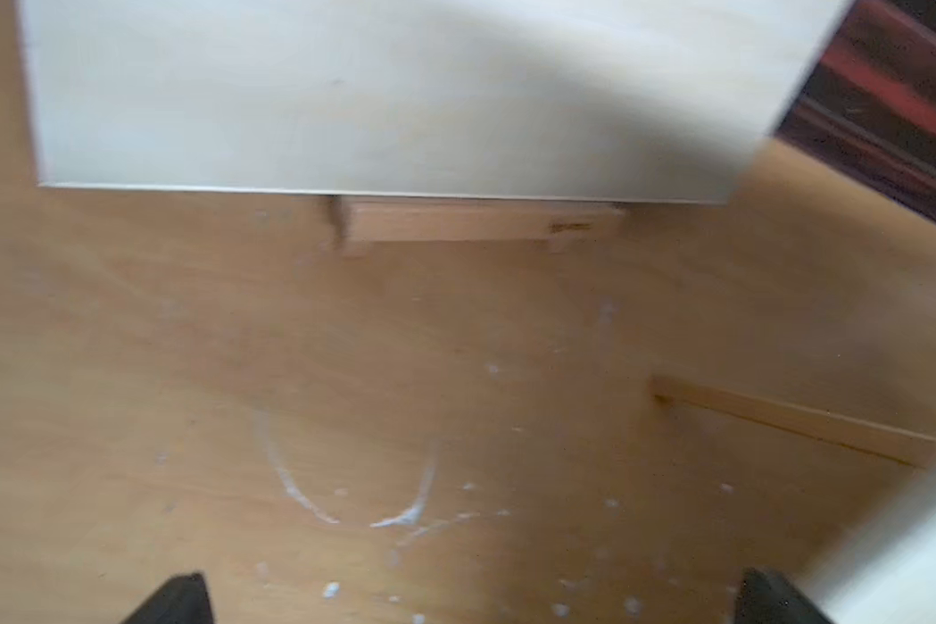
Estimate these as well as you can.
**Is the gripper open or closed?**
It looks open, with the dark tips at the bottom left and bottom right set well apart.

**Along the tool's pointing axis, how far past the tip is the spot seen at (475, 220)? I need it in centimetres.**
26.4

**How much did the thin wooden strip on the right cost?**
The photo can't show what the strip cost, so I can't tell.

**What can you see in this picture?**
A blurry view of a scuffed, paint-flecked wooden surface with a pale white panel at the top, a wooden piece showing from under it, a thin wooden strip on the right, something dark with red streaks in the top right corner, a blurry white shape at the lower right, and dark gripper tips at the bottom.

